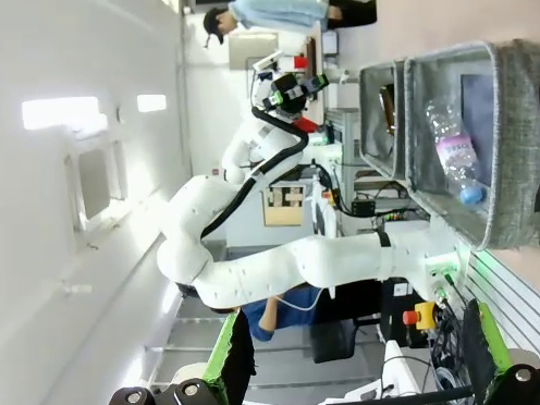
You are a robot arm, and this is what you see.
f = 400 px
The distance from the camera to point (x=353, y=221) comes out to 2.42m.
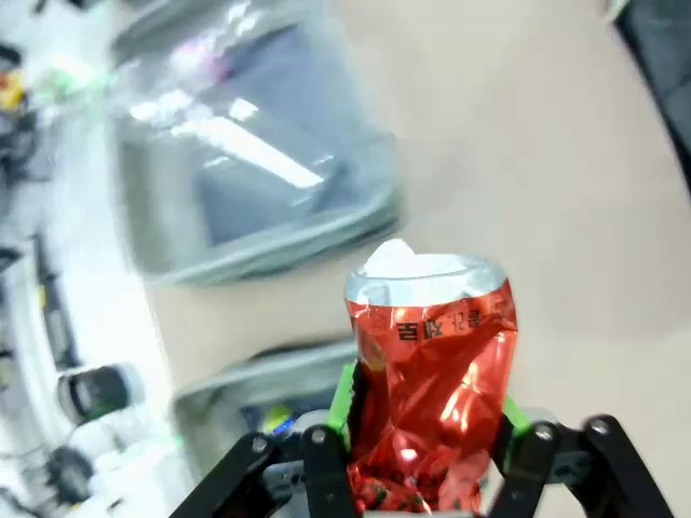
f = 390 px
The distance from the camera to point (x=59, y=193) comes out to 0.56m.
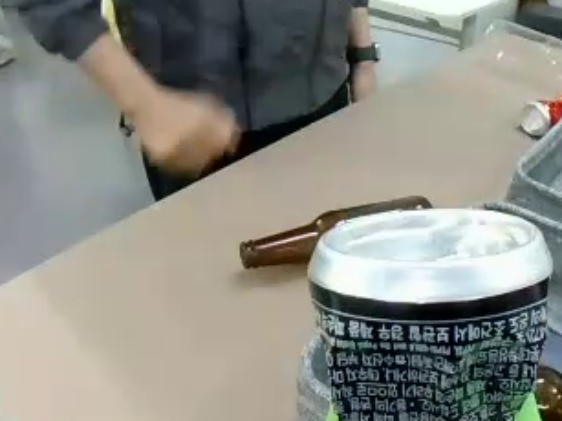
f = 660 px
The distance from the camera to point (x=202, y=262) comes out to 0.64m.
